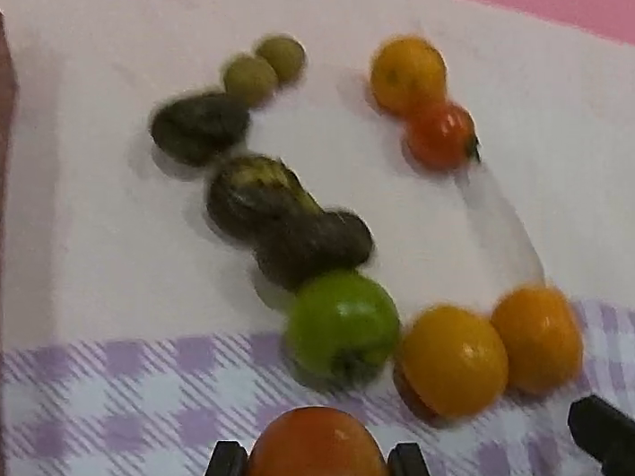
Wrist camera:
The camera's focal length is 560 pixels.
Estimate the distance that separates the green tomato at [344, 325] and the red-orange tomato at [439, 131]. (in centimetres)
approx. 11.1 centimetres
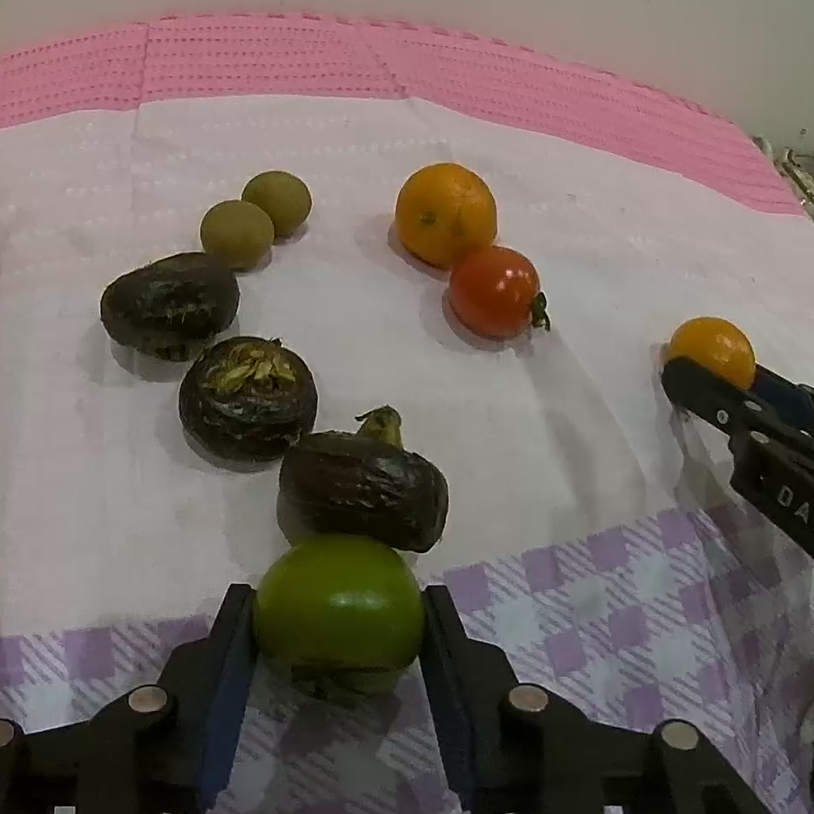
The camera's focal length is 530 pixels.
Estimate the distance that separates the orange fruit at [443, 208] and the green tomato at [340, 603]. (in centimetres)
approx. 13.5 centimetres
